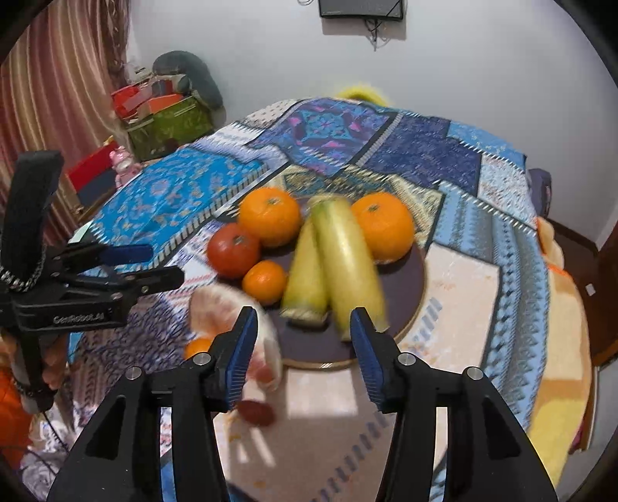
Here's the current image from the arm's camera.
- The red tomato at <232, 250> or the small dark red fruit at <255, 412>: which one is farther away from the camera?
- The red tomato is more distant.
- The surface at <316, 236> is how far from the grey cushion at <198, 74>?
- Close to 1522mm.
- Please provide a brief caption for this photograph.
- Two grippers are positioned near a plate of assorted produce.
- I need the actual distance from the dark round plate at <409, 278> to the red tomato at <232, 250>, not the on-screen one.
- I get 153mm.
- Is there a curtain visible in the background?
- Yes, there is.
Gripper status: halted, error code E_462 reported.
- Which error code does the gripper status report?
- The gripper status reports error code E_462.
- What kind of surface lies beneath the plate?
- The plate rests on a patchwork-patterned fabric covering, largely in blue and cream.
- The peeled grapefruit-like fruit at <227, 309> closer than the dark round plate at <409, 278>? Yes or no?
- Yes.
